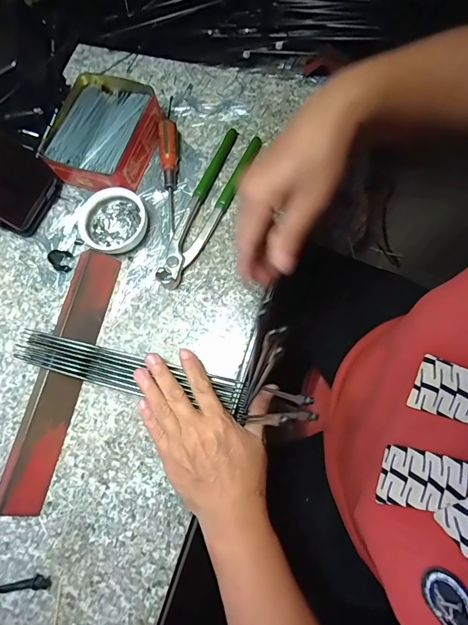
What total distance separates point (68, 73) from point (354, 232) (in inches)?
27.67

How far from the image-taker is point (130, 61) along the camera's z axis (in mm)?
495

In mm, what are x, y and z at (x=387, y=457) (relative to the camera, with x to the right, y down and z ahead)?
(111, 105, 271)

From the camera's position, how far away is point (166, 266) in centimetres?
39.1

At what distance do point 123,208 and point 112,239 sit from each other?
0.038 m

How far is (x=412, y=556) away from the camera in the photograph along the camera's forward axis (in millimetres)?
237

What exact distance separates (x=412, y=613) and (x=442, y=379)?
15.1 centimetres

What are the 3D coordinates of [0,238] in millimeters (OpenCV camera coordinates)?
(-277, -87, 443)

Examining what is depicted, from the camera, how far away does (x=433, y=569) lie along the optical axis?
0.222m

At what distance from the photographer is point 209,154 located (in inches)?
17.35

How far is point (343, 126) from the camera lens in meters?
0.263

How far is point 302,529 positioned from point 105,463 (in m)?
0.264

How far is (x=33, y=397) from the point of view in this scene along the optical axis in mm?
383

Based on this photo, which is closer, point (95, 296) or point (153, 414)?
point (153, 414)

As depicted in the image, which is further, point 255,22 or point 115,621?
point 255,22

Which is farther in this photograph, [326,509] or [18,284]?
[326,509]

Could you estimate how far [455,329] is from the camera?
26.7cm

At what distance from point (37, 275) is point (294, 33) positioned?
0.424 m

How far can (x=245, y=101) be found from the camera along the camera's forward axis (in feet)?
1.497

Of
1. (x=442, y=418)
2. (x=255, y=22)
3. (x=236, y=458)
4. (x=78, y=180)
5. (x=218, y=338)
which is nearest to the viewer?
(x=442, y=418)

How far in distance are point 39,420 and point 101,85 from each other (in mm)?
384

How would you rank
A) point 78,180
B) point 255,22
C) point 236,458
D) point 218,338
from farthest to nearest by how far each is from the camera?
point 255,22
point 78,180
point 218,338
point 236,458

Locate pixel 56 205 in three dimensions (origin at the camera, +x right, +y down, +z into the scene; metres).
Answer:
(-0.213, -0.128, 0.447)
